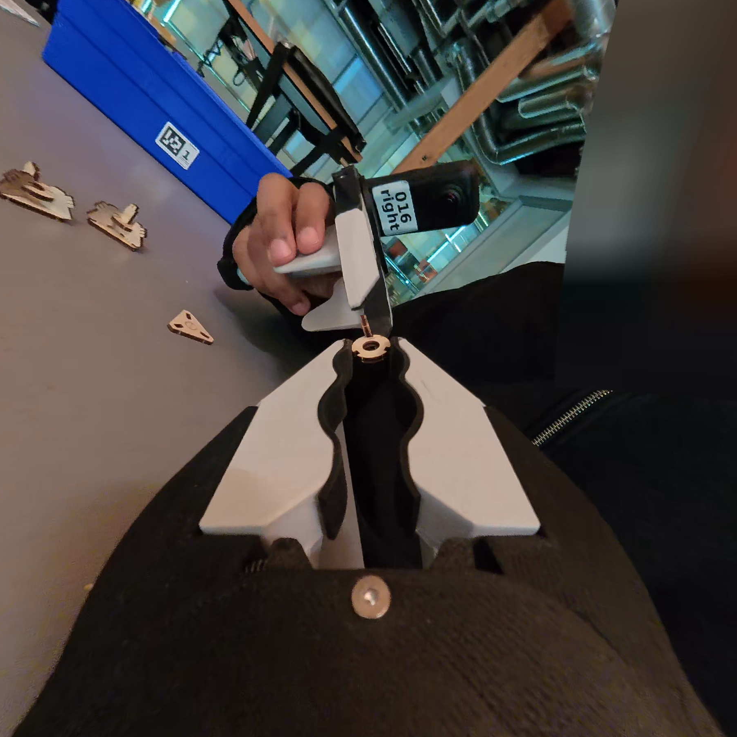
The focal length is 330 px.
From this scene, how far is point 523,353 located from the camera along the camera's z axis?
0.985 ft

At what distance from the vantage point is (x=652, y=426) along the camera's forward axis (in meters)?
0.212

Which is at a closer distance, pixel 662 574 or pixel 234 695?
pixel 234 695

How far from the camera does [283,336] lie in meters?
0.336

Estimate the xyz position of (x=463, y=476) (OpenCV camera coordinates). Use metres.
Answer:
(0.021, 0.024, 0.073)

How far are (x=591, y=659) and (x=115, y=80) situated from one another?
22.72 inches

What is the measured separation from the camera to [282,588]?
0.167 feet

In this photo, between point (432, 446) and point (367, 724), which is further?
point (432, 446)

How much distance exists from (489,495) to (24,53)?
57.1 centimetres

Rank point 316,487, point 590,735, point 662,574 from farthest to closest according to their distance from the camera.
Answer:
1. point 662,574
2. point 316,487
3. point 590,735

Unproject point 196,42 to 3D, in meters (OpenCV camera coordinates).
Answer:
(-2.511, -4.763, 4.971)

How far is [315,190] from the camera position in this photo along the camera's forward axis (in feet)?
0.716

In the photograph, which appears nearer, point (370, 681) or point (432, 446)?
point (370, 681)

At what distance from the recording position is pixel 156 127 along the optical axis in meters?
0.402

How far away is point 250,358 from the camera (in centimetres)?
25.8

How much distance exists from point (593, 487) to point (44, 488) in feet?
0.898

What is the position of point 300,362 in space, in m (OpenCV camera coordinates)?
(-0.066, -0.005, 0.327)

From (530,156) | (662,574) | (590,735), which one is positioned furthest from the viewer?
(530,156)

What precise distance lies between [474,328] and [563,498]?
0.296m

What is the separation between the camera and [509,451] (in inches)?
3.11

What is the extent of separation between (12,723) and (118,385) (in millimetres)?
113

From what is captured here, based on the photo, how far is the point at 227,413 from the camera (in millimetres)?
195

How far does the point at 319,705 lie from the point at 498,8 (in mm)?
3618
